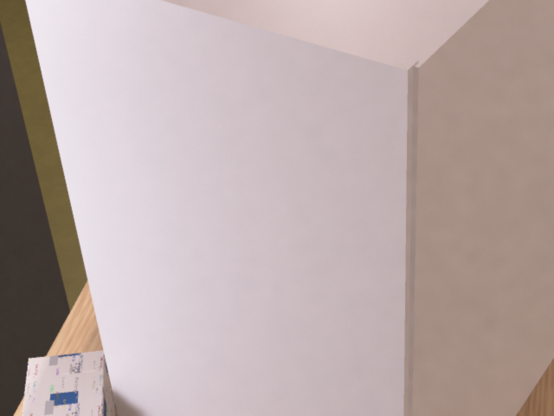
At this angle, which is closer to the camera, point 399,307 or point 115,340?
point 399,307

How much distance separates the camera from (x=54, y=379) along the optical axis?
101.4 centimetres

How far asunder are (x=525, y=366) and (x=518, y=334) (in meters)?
0.063

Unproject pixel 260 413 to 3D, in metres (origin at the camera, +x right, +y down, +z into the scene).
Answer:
(-0.013, 0.163, 0.888)

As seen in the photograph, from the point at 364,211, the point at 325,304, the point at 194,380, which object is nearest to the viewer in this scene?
the point at 364,211

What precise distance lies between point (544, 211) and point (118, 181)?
1.120 ft

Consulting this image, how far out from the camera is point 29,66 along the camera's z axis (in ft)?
10.428

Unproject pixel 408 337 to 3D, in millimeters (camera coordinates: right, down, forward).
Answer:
(87, 85, 740)

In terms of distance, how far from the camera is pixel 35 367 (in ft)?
3.369

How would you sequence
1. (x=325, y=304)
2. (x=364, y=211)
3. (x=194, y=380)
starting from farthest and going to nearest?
(x=194, y=380), (x=325, y=304), (x=364, y=211)

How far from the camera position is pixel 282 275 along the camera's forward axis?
2.536 ft

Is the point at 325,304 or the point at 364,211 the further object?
the point at 325,304

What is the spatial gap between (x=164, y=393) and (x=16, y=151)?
34.48 inches

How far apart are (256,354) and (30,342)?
1094mm

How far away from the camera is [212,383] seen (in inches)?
35.60

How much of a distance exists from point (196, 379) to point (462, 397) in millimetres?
214

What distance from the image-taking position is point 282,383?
846 millimetres

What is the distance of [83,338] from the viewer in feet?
3.776

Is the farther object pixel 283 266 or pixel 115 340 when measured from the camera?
pixel 115 340

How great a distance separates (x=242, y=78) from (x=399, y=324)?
0.623ft

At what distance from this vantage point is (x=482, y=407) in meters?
0.932

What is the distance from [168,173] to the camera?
0.784 metres

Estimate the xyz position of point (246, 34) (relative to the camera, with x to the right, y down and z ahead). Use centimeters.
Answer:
(-1.8, -10.3, 66.5)
